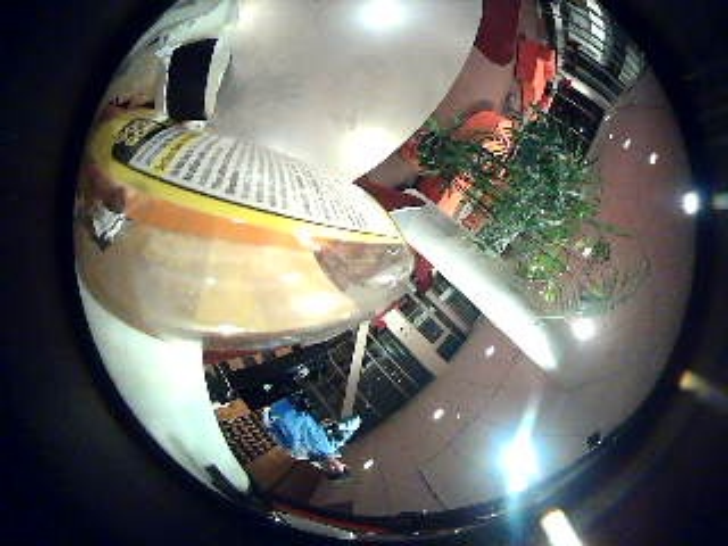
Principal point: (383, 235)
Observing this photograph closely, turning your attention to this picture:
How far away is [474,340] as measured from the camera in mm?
3711

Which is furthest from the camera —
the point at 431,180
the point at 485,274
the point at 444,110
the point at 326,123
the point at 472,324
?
the point at 472,324

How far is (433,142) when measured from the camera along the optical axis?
104.7cm

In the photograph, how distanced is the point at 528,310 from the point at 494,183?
1048mm

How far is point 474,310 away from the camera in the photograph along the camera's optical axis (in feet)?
15.20

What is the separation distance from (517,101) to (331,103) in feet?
14.85

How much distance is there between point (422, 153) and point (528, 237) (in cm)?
86.2

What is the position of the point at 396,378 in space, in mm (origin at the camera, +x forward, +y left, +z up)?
(3375, -282, -3759)

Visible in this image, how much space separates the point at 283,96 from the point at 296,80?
29 mm

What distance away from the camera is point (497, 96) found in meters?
1.98

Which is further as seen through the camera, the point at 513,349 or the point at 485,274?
the point at 513,349

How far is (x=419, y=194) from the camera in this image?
6.112 ft

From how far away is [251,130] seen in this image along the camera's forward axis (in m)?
0.17

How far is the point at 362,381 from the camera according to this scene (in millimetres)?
3616

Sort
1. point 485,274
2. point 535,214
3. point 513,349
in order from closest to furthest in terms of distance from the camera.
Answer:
point 535,214 → point 485,274 → point 513,349

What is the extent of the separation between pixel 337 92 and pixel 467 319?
237.77 inches

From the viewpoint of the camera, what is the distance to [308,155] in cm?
25.6

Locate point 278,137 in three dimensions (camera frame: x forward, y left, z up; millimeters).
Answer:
(204, 154, 130)

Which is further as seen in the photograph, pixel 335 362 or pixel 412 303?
pixel 412 303

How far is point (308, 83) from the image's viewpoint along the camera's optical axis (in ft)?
0.58

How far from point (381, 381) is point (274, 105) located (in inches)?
210.56

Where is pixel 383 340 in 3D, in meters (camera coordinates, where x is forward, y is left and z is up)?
(4.564, 0.069, -3.362)
